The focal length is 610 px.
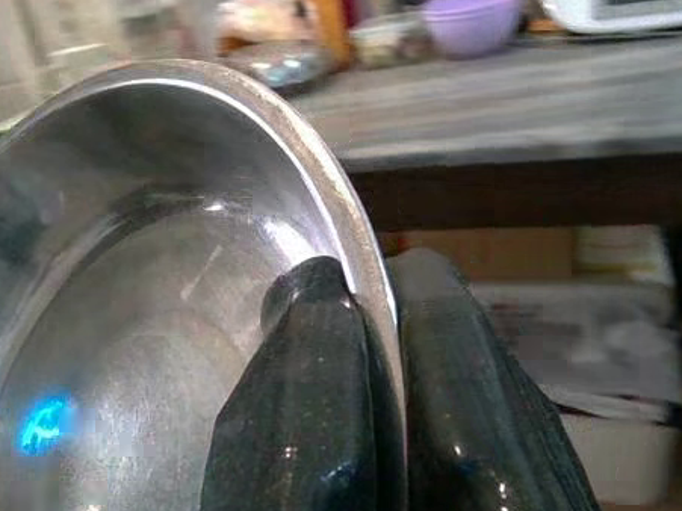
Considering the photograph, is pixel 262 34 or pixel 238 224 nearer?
pixel 238 224

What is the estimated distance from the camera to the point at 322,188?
9.1 centimetres

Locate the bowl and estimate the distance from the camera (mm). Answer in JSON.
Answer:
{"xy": [94, 356], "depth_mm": 168}

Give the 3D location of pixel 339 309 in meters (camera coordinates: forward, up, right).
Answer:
(0.076, -0.007, 0.000)

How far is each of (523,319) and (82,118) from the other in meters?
0.979

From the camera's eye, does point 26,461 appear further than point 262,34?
No

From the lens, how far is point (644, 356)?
90.8 centimetres

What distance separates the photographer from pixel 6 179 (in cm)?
15.9

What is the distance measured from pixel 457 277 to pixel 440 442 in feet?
0.102

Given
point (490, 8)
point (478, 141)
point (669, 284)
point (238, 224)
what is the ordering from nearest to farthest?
point (238, 224) < point (478, 141) < point (490, 8) < point (669, 284)

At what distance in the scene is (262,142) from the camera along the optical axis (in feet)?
0.372

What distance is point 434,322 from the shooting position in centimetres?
7.4

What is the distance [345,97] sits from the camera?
81.4 cm

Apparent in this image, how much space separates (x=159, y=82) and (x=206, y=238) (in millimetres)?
43

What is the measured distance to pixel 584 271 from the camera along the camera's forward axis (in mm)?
1104

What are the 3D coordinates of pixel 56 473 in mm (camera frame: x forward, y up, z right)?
(162, -57, -74)

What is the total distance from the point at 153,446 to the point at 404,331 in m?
0.094

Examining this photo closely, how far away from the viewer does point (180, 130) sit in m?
0.137
